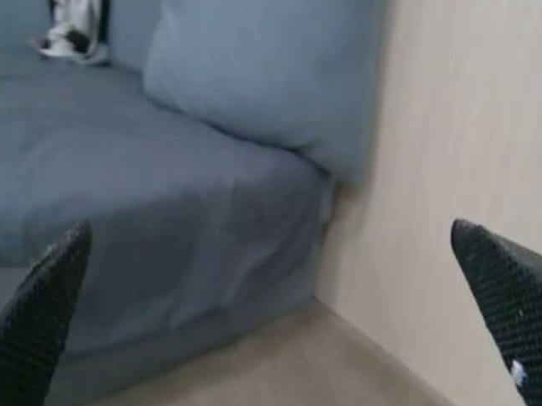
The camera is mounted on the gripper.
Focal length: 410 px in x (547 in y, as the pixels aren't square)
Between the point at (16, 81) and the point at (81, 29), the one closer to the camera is the point at (16, 81).
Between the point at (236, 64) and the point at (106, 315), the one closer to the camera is the point at (106, 315).
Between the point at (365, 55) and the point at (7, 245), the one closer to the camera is the point at (7, 245).
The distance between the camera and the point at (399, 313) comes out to 34.3 inches.
